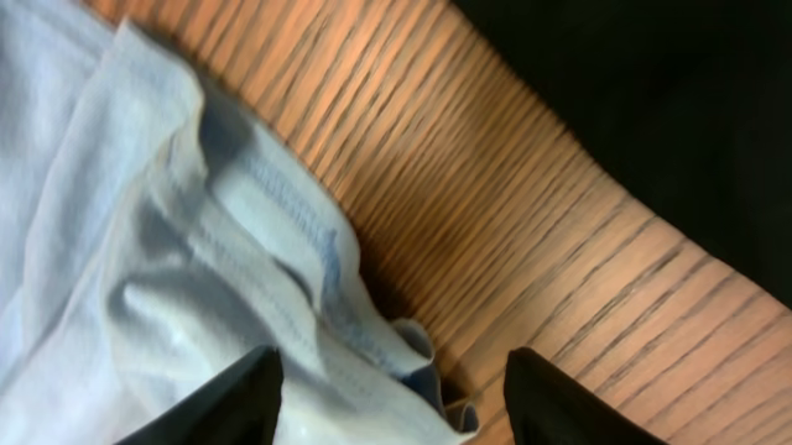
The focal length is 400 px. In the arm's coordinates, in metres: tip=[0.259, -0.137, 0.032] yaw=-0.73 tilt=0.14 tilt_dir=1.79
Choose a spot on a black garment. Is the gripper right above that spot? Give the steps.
Black garment: pixel (661, 74)
Where the gripper would land: (407, 282)
Offset right in the image ≈ 0.063 m
Offset up in the image ≈ 0.066 m
Image right, in the arm's axes = (cos(yaw), sin(yaw)) = (cos(-0.73), sin(-0.73)) = (0.745, -0.667)
Image up, in the arm's axes = (-sin(yaw), cos(yaw)) = (0.667, 0.745)
Move = offset right × image right + offset up × image up = 0.063 × (0.745, -0.667) + 0.066 × (0.667, 0.745) = (0.091, 0.007) m
New position = tip + move = (0.259, -0.137) + (0.091, 0.007) = (0.350, -0.130) m
Length of the move = √(0.091² + 0.007²) = 0.091 m
Lined up (within 0.02 m)? 0.091 ≥ 0.02, so no
